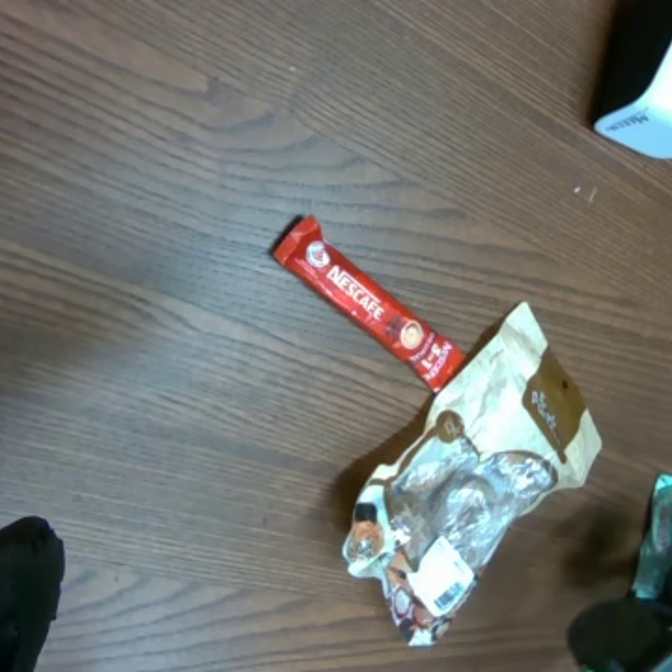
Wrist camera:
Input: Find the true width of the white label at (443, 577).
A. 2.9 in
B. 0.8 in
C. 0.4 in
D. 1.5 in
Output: D
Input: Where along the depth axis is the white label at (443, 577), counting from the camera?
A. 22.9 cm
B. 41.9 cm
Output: B
